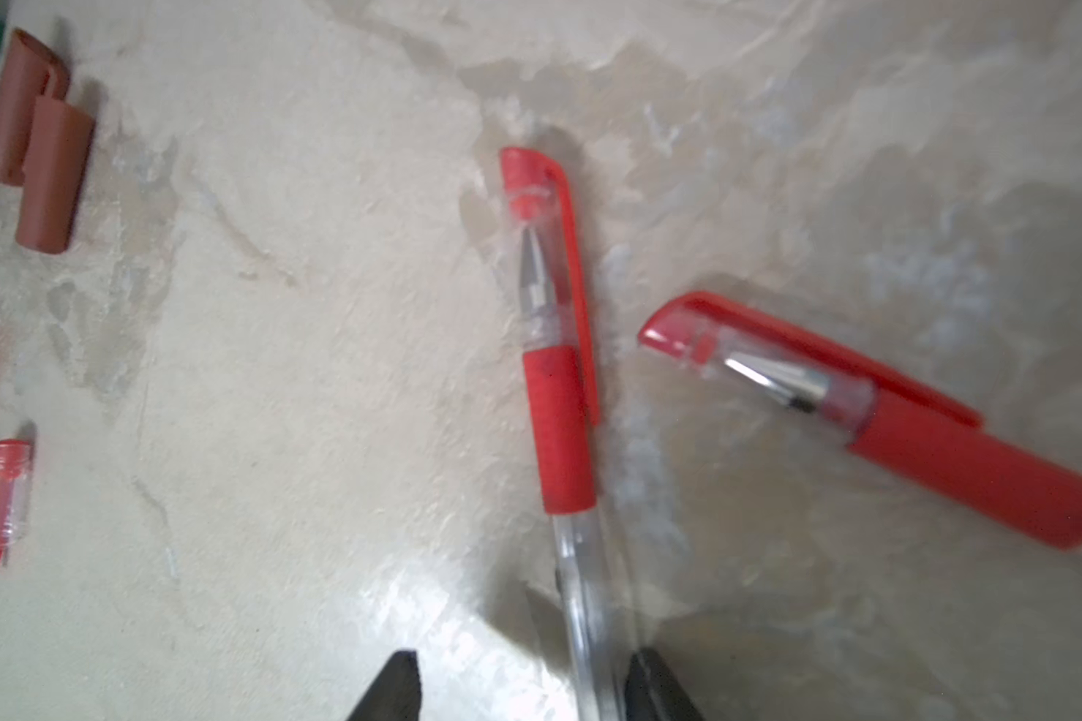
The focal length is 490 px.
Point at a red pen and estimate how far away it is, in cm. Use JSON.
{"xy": [919, 433], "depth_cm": 7.3}
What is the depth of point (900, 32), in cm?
8.0
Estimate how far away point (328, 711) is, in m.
0.129
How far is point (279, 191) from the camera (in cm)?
12.7
